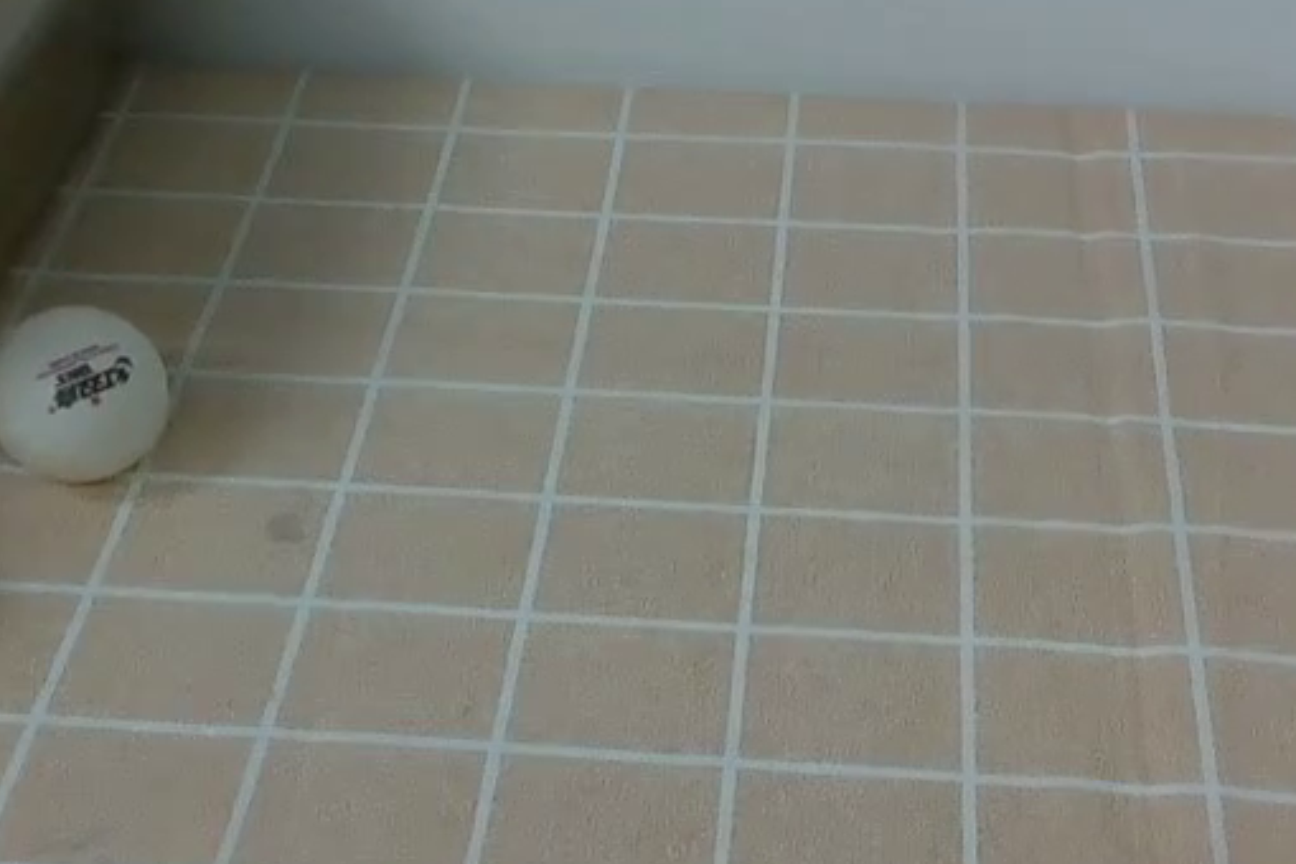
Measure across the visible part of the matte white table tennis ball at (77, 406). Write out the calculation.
Actual span ≈ 3.9 cm
Opposite edges: (77, 308), (77, 481)
Apparent span = 481 - 308 = 173 px
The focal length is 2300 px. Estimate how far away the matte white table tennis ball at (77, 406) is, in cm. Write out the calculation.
Depth = focal length * actual span / apparent span = 2300 * 3.9 / 173 = 51.8 cm
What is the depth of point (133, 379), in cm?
51.6
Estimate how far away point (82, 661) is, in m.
0.488
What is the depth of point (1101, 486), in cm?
53.0
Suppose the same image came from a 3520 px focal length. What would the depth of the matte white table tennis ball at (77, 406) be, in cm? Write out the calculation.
Depth = focal length * actual span / apparent span = 3520 * 3.9 / 173 = 79.4 cm
